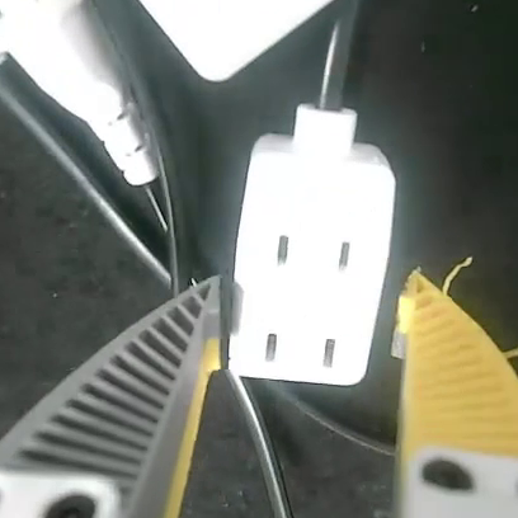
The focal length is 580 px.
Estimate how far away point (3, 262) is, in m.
0.14
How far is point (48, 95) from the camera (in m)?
0.12
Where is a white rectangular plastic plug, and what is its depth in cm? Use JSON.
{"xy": [312, 252], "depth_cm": 10.9}
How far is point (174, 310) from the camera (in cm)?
11.3
